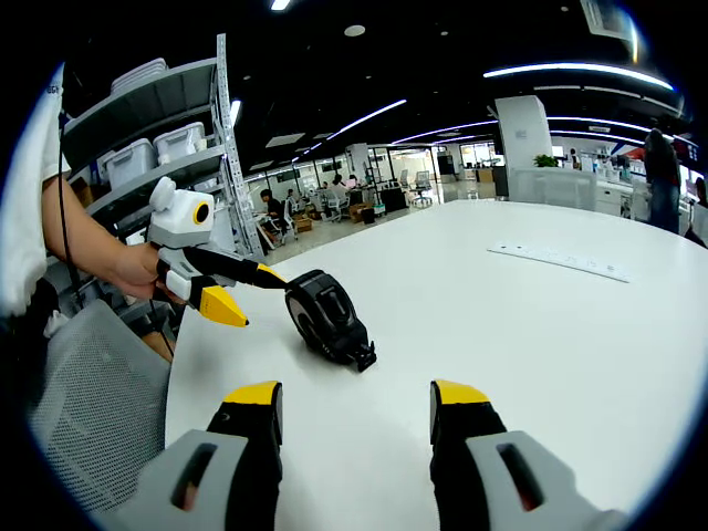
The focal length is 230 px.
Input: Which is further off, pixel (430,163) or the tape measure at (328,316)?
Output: Pixel (430,163).
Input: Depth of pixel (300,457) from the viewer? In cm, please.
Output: 13.0 centimeters.
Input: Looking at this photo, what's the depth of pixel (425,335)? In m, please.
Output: 0.235 meters.
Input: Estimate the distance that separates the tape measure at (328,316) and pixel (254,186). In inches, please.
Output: 231.1 inches.
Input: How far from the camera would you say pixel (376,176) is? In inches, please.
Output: 202.2 inches.
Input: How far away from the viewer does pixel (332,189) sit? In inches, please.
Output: 205.8 inches.
